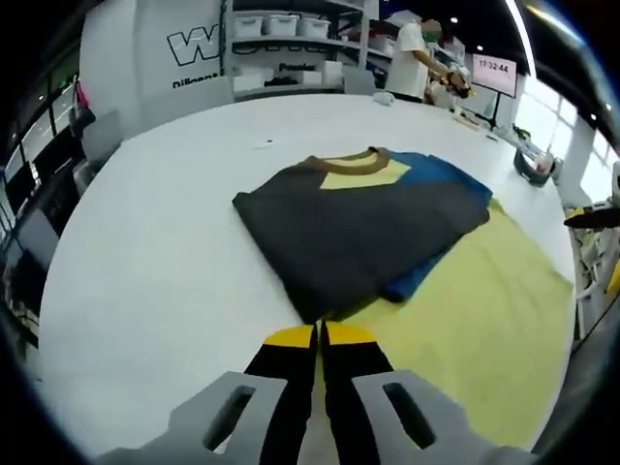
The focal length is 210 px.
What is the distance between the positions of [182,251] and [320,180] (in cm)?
17.1

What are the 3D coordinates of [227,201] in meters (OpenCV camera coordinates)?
(-0.099, -0.035, 0.216)

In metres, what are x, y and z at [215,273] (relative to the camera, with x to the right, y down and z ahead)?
(-0.080, 0.033, 0.150)

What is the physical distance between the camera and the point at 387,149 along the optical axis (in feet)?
1.132

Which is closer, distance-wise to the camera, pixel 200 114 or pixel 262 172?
pixel 262 172

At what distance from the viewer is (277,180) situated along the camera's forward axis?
23.8cm

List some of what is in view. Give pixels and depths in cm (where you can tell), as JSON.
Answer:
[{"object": "wall screen", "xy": [492, 74]}, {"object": "folded garment", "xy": [358, 229], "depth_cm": 18.3}, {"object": "round white table", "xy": [145, 252], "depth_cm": 15.8}, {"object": "yellow-green template sheet", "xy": [484, 320]}, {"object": "person", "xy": [412, 58]}]

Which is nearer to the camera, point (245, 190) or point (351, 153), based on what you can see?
point (245, 190)

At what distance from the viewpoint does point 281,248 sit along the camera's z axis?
165 millimetres

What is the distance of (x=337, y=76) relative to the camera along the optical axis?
184.4cm

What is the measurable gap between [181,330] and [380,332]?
140 millimetres

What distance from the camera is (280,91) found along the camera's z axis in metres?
2.021

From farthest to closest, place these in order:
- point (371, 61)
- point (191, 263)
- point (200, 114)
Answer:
point (371, 61)
point (200, 114)
point (191, 263)

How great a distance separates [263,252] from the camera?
0.542ft

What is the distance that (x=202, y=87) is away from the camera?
663 millimetres

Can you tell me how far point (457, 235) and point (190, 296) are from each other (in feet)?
0.854

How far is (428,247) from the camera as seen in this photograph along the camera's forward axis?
170mm

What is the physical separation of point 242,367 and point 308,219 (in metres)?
0.136
